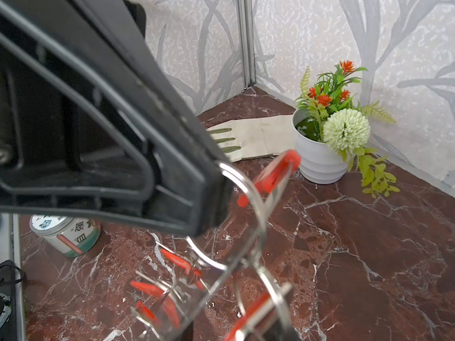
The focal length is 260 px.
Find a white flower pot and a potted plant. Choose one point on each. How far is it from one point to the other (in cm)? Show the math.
White flower pot: at (322, 164), depth ≈ 46.6 cm
Potted plant: at (332, 128), depth ≈ 38.5 cm
Offset across the image ≈ 5.2 cm
Depth offset = 46.6 - 38.5 = 8.1 cm
Straight-line distance = √(offset across the image² + depth offset²) = √(5.2² + 8.1²) = 9.6 cm
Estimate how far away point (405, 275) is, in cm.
38.3
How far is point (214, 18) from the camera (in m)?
0.716
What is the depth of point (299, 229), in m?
0.458
